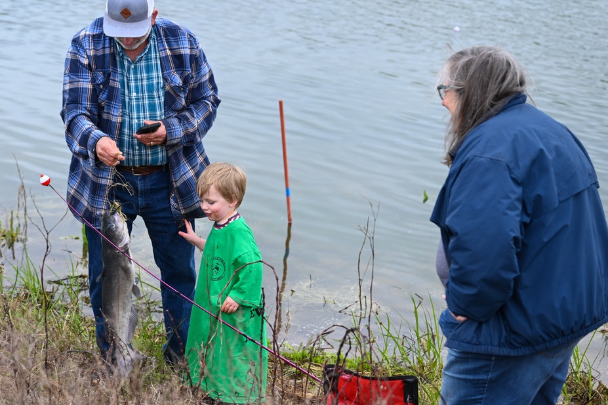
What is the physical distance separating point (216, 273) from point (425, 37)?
1164 centimetres

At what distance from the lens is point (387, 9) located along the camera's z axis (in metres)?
16.5

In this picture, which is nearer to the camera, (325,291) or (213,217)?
(213,217)

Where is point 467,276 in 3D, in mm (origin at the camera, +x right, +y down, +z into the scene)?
(512, 231, 2328)

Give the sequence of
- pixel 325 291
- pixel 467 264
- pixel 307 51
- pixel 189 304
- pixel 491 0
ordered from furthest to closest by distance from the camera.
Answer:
pixel 491 0, pixel 307 51, pixel 325 291, pixel 189 304, pixel 467 264

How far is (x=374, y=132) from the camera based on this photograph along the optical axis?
954 centimetres

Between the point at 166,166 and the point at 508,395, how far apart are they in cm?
198

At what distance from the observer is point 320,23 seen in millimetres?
15359

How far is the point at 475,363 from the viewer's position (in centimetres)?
252

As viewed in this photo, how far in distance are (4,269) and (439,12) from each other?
12608 millimetres

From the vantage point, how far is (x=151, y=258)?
245 inches

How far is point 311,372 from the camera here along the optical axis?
4.07 metres

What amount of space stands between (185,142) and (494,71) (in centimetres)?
165

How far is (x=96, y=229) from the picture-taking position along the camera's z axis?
3.49 m

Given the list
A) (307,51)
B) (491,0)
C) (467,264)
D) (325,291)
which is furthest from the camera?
(491,0)

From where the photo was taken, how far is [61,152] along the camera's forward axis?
8405 millimetres

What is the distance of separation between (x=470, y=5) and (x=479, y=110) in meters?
14.9

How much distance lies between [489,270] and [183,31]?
2.05m

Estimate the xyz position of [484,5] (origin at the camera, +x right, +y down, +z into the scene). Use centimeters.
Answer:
(403, -439, 1662)

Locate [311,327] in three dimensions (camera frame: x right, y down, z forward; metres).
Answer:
(0.05, 0.91, 5.48)

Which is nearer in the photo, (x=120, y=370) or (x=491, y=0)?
(x=120, y=370)

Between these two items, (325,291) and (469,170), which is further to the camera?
(325,291)

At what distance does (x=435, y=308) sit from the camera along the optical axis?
591 centimetres
